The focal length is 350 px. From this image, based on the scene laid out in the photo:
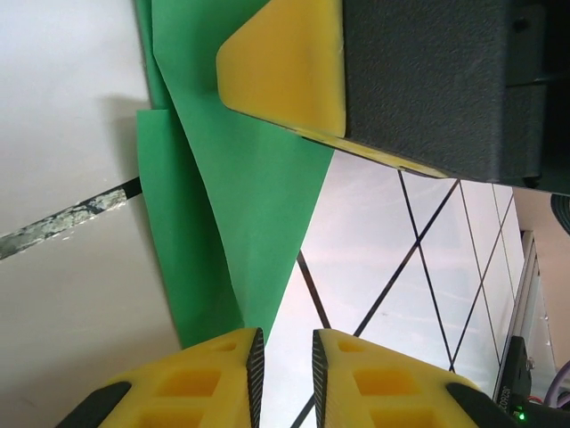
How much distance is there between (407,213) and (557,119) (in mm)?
134

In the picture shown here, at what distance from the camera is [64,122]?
0.079 m

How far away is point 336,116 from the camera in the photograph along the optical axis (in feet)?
0.236

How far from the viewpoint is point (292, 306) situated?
130 mm

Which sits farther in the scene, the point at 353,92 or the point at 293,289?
the point at 293,289

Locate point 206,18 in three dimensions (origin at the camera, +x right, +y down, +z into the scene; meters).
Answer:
(-0.023, -0.059, 0.105)

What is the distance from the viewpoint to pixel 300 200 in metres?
0.135

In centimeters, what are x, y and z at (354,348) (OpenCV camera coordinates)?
(1.6, 2.9, 7.8)

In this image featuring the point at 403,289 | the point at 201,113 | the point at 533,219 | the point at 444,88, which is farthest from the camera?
the point at 533,219

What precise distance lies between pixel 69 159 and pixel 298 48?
0.057 metres

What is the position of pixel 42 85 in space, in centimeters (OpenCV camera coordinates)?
(-5.3, -2.9, 7.6)

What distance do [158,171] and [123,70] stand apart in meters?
0.027

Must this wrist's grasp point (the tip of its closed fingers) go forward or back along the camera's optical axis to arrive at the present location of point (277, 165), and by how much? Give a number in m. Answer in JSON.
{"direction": "forward", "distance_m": 0.032}

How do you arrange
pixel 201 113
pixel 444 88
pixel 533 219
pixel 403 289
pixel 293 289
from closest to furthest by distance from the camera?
pixel 444 88, pixel 201 113, pixel 293 289, pixel 403 289, pixel 533 219

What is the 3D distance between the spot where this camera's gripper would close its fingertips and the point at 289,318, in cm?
3.5

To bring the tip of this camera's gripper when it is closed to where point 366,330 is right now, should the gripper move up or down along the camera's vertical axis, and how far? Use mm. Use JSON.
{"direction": "down", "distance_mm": 20}

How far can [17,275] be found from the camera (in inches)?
2.79

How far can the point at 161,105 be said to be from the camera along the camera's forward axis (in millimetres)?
96

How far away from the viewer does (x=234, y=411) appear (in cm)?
5.8

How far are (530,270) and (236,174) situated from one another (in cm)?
53.6

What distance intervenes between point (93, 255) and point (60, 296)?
1.1cm

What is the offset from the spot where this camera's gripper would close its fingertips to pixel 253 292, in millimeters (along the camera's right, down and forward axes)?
(-11, -9, 22)

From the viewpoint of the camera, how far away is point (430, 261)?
0.754ft

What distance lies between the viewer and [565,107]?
75 millimetres

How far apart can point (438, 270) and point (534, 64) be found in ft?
0.611

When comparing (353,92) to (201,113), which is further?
(201,113)

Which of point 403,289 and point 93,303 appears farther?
point 403,289
